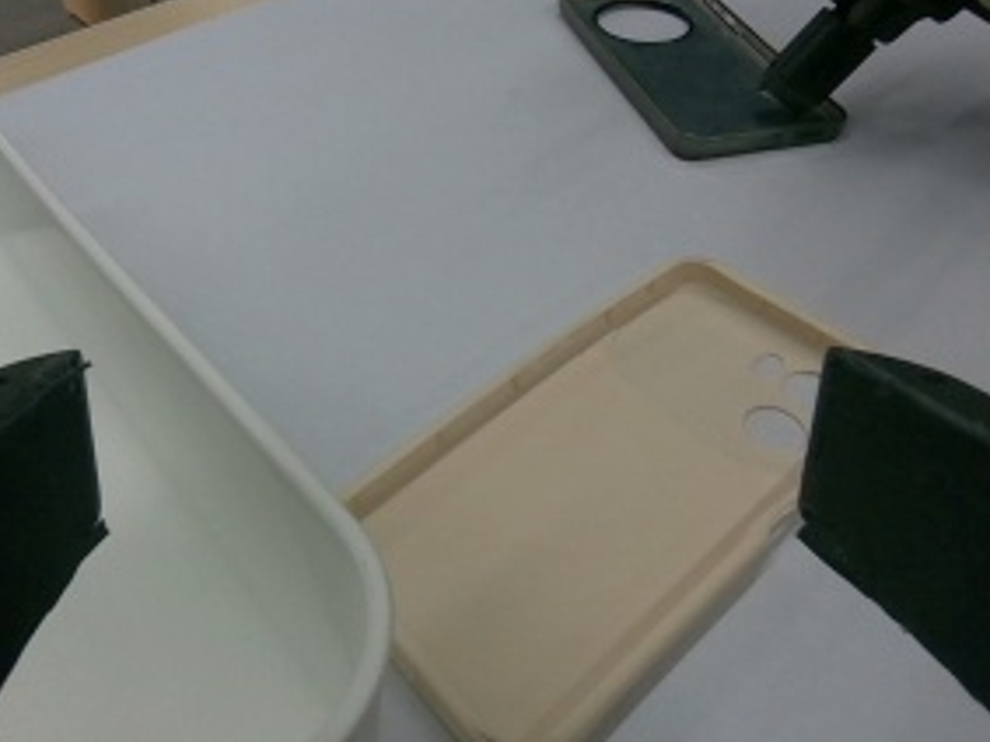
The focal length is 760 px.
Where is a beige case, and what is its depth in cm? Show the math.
Position in the image: (575, 519)
Opposite edges: (522, 369), (706, 620)
Apparent span = √((706 − 522)² + (620 − 369)²) = 311 px
Physical span ≈ 8.8 cm
Distance from the camera = focal length × physical span / apparent span = 760 × 8.8 / 311 = 21.5 cm
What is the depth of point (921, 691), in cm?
17.4
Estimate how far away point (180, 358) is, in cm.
12.8
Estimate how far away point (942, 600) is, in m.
0.074
